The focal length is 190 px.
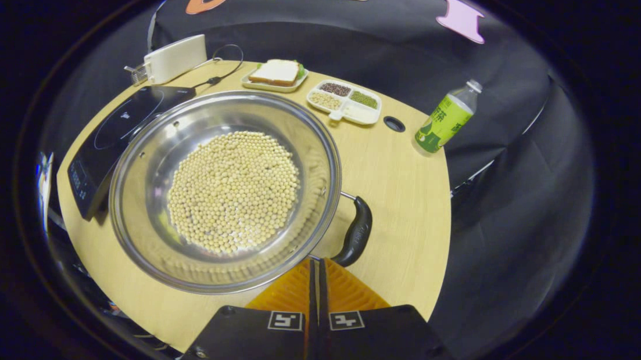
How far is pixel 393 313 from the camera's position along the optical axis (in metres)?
0.06

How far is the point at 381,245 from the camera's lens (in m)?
0.22

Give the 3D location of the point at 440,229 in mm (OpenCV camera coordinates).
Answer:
(198, 88, 252)

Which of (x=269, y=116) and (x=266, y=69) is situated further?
(x=266, y=69)

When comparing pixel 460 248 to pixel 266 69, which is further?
pixel 460 248

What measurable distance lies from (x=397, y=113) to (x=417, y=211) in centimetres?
30.5

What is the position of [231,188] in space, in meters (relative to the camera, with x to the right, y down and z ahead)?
(-0.110, 0.011, 0.213)

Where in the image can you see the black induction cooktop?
(114, 135)

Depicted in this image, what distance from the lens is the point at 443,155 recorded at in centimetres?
36.4

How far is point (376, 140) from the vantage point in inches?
13.61

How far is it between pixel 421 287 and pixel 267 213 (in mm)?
238

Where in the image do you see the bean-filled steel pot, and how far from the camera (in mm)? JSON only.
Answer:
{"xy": [225, 188], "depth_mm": 211}

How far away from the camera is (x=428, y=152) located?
0.34m

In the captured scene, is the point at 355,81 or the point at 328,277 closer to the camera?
the point at 328,277

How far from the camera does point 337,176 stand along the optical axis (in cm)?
16.4

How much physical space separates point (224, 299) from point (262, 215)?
126 mm

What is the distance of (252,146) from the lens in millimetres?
245

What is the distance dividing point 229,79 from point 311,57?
307 mm

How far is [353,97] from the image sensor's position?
40.8cm
